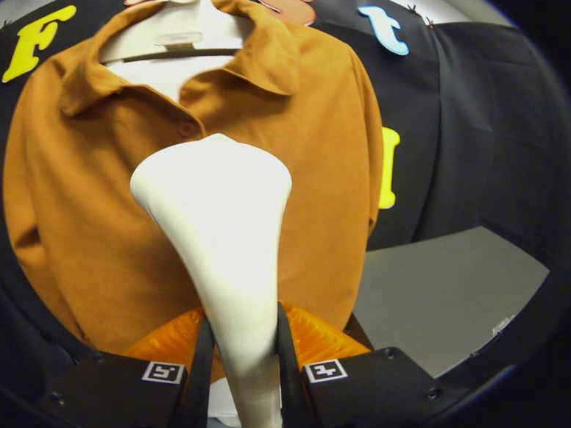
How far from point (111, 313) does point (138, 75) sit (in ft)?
0.88

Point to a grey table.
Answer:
(447, 290)

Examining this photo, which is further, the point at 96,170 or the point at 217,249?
the point at 96,170

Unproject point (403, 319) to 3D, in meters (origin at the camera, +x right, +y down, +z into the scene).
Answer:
(0.169, 0.165, 0.274)

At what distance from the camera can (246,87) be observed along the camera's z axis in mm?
164

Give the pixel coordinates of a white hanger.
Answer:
[181,29]

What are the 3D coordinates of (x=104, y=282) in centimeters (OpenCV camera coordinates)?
(-17.2, 8.0, 17.7)

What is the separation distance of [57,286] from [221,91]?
0.958 ft

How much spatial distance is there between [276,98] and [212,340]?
204 millimetres

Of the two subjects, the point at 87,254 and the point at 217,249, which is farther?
the point at 87,254

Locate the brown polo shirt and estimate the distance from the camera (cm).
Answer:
(85,210), 16.0 cm

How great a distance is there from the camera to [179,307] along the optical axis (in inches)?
8.03

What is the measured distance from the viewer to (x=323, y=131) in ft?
0.69

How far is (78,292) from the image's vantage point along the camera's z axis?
16.9 centimetres

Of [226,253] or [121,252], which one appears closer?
[226,253]

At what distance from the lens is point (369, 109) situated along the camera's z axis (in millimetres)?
231

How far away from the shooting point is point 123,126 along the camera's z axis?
0.477 ft

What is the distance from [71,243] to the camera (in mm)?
160

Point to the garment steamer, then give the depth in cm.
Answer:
(218, 239), 10.9 cm

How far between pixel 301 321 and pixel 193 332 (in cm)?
5.7

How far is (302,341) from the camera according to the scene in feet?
0.32
